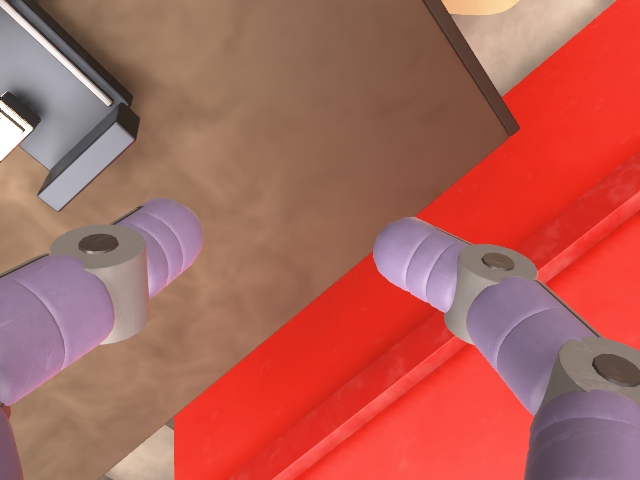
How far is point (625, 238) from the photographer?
0.825 meters

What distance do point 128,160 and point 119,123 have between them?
0.317ft

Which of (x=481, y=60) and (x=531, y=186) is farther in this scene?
(x=481, y=60)

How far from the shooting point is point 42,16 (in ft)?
1.263

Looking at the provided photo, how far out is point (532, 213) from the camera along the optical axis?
98.0 centimetres

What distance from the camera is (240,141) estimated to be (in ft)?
1.561

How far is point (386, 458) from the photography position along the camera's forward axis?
843mm

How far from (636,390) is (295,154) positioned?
422 mm

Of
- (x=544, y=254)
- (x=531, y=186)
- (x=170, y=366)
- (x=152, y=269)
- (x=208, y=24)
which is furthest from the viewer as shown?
(x=531, y=186)

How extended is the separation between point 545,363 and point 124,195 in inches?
17.00

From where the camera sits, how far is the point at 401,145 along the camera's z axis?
0.510 meters

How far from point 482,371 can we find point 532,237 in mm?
228

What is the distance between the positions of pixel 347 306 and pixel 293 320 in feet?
0.490

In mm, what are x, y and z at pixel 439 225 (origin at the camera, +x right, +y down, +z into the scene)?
(234, -28, 1123)

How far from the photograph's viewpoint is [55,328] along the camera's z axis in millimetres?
93

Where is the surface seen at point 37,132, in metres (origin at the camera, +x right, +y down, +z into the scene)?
(-0.202, -0.077, 0.411)

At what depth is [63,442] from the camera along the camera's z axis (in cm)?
57.2

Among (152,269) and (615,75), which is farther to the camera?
(615,75)

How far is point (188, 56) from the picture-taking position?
0.437 m

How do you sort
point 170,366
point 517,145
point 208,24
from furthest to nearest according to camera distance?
1. point 517,145
2. point 170,366
3. point 208,24

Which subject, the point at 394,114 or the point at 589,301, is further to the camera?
the point at 589,301

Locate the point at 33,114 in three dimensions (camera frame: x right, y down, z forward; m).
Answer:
(-0.200, -0.087, 0.400)

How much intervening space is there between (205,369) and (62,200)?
0.251m
